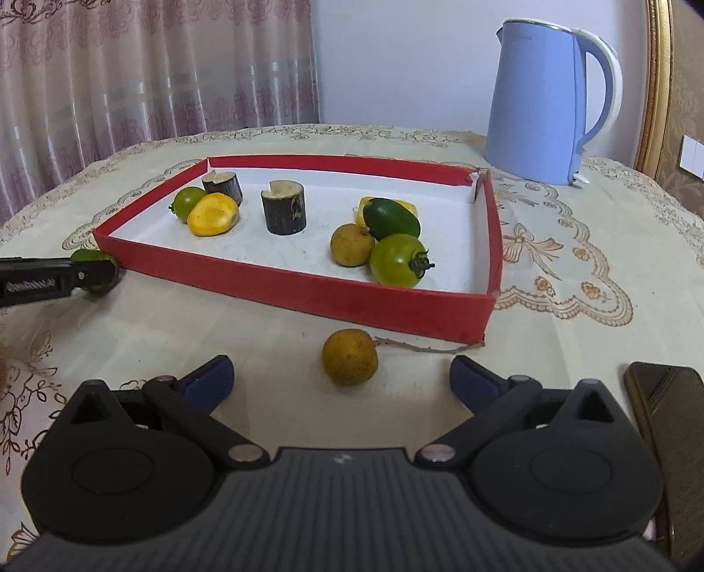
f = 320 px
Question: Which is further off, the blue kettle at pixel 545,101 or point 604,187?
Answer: point 604,187

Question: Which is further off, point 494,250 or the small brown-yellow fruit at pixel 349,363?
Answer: point 494,250

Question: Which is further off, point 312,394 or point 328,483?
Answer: point 312,394

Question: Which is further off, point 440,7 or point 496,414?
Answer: point 440,7

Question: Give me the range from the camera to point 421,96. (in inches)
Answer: 41.6 inches

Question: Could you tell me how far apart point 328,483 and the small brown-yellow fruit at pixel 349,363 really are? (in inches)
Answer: 3.6 inches

